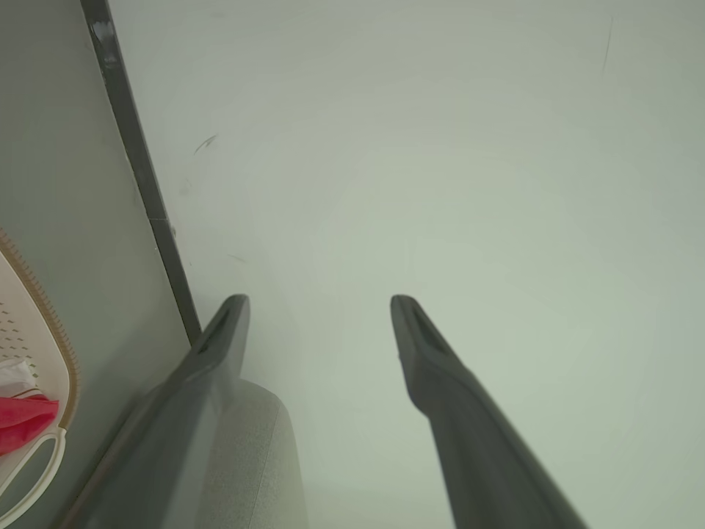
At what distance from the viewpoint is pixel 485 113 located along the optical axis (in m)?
0.657

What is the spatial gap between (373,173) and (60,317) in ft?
2.036

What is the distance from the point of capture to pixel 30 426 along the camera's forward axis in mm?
366

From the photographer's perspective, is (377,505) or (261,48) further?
(377,505)

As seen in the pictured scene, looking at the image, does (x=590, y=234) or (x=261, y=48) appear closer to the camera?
(x=261, y=48)

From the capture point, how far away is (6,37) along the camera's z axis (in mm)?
426

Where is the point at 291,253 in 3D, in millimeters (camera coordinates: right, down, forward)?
(-141, -27, 824)

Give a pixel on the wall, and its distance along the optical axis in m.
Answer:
[518,183], 0.718 m

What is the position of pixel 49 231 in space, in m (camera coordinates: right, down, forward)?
(-0.487, -0.052, 0.529)

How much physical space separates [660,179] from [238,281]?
2.985ft

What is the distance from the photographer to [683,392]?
3.182ft

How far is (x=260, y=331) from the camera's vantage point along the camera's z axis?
37.69 inches

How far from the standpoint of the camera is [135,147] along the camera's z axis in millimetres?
696

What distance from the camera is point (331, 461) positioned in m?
1.271

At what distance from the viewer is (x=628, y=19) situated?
0.560 m

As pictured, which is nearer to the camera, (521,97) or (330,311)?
(521,97)

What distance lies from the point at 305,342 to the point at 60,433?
0.621 meters

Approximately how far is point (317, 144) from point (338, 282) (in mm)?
329
